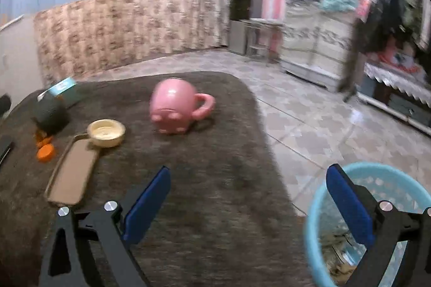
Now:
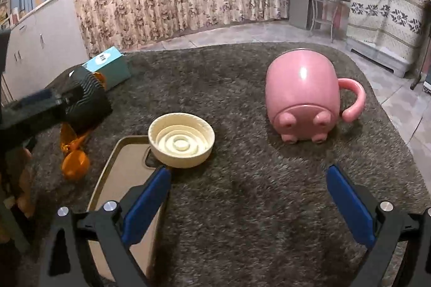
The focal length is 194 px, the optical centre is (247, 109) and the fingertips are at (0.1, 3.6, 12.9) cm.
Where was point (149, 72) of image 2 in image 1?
[92, 97]
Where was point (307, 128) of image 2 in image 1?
[168, 123]
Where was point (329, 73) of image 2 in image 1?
[185, 92]
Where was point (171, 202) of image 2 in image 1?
[98, 164]
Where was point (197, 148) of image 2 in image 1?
[113, 137]
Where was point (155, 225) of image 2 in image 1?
[88, 173]
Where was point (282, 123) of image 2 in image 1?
[154, 120]
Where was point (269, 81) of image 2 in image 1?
[152, 99]
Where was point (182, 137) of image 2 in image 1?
[106, 132]
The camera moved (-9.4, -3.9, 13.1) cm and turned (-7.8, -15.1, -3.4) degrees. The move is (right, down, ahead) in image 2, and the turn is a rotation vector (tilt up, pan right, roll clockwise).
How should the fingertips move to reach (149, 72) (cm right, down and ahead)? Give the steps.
Same point in image 1: (92, 97)
Lens distortion: too large to triangulate
Depth ≈ 29.3 cm
Right of the camera ≈ -16.5 cm
Down from the camera ≈ -6.2 cm
From the fingertips = (right, down, depth) - fingertips = (-16.5, -6.2, 29.3) - (0.1, 3.6, 12.9) = (-16.6, -9.8, 16.4) cm
Would the fingertips close on that exact spot? no
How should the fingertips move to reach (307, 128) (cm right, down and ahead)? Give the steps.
Same point in image 1: (168, 123)
Lens distortion: too large to triangulate
Depth ≈ 16.3 cm
Right of the camera ≈ 5.2 cm
Down from the camera ≈ 1.6 cm
From the fingertips = (right, down, depth) - fingertips = (5.2, 1.6, 16.3) - (0.1, 3.6, 12.9) = (5.1, -2.0, 3.4) cm
Would the fingertips close on that exact spot? no
